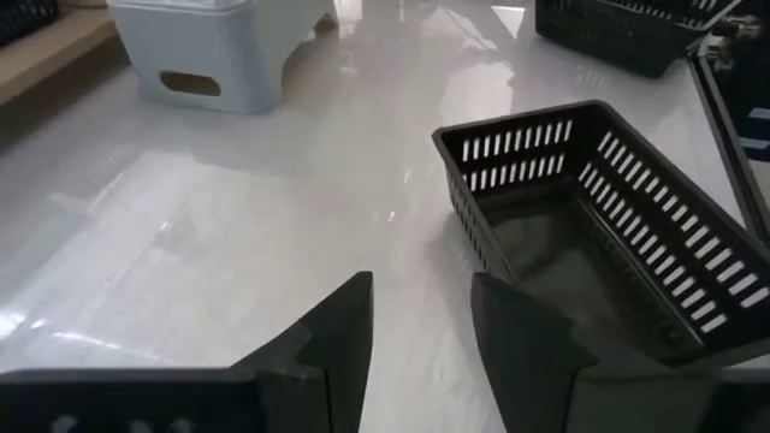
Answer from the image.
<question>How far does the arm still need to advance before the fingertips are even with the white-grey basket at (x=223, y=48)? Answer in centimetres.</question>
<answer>20.7 cm</answer>
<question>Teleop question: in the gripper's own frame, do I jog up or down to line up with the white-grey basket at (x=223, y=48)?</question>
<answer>up</answer>
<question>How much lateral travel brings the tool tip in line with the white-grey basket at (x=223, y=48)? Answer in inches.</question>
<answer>left by 5.1 in</answer>
